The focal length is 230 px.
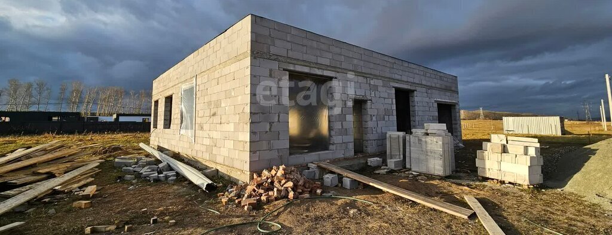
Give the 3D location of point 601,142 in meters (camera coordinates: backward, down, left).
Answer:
(-7.53, 0.81, -9.52)

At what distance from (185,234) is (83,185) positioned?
16.7ft

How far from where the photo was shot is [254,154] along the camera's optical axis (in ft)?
19.3

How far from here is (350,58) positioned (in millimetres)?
8367

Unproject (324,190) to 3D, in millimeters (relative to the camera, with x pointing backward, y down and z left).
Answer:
(-5691, 1775, -458)

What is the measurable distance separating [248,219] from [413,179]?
4958 millimetres

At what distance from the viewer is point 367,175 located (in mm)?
7355

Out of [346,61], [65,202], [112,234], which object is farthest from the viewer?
[346,61]

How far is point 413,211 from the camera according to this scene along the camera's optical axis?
14.4 feet

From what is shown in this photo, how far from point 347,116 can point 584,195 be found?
5.77 m

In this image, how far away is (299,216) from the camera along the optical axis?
4.21 m

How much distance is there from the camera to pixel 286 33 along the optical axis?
675 centimetres

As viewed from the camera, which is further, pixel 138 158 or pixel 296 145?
pixel 138 158

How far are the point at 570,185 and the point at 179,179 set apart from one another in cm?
1041

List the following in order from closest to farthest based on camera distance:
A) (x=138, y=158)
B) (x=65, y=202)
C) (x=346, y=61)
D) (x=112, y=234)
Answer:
(x=112, y=234) → (x=65, y=202) → (x=346, y=61) → (x=138, y=158)

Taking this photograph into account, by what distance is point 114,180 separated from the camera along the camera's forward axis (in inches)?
278

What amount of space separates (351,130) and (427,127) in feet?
8.02

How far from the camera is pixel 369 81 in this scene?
29.3 ft

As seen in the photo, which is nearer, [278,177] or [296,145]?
[278,177]

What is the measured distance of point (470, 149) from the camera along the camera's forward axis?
41.8 ft

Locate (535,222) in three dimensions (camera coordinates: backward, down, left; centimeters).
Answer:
(-397, 178, -390)

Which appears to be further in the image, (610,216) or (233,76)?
(233,76)

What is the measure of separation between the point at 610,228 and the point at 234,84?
7913mm
